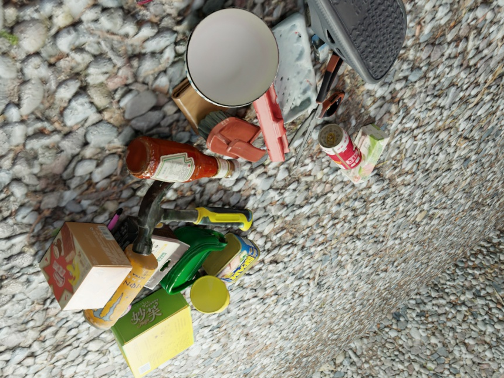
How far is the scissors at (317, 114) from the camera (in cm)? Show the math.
Edges: (335, 53), (292, 171)
Physical size parallel to the image plane ≈ 20.6 cm
Size in the image = √((335 − 292)² + (171 − 53)²) = 126 px
Focal length ≈ 540 px
Distance = focal length × physical size ÷ size in the image = 540 × 20.6 ÷ 126 = 88.3 cm
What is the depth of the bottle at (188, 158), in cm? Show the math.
Edges: (126, 153), (239, 172)
Physical size parallel to the image plane ≈ 17.0 cm
Size in the image = √((239 − 126)² + (172 − 153)²) = 115 px
Distance = focal length × physical size ÷ size in the image = 540 × 17.0 ÷ 115 = 79.8 cm
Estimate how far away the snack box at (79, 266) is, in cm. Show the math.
Edges: (39, 266), (131, 266)
Physical size parallel to the image plane ≈ 13.9 cm
Size in the image = 131 − 39 = 92 px
Distance = focal length × physical size ÷ size in the image = 540 × 13.9 ÷ 92 = 81.6 cm
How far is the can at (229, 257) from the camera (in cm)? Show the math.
Edges: (248, 239), (217, 277)
Physical size parallel to the image plane ≈ 10.3 cm
Size in the image = √((248 − 217)² + (277 − 239)²) = 49 px
Distance = focal length × physical size ÷ size in the image = 540 × 10.3 ÷ 49 = 113.5 cm
